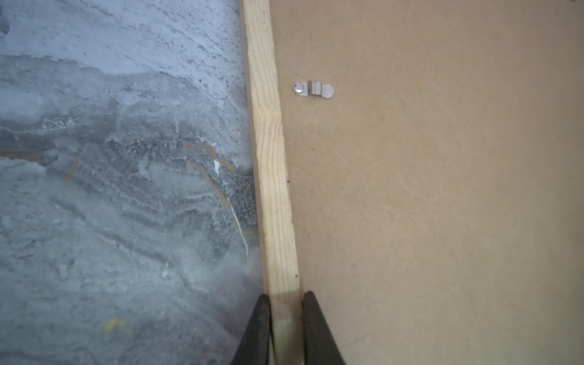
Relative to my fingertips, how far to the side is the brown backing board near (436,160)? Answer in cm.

right 10.1 cm

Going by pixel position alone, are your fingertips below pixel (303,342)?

no

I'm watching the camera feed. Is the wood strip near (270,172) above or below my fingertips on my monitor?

above

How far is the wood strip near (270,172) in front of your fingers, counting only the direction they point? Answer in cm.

2.9 cm

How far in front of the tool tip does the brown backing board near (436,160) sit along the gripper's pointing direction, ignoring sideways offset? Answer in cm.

6.5 cm

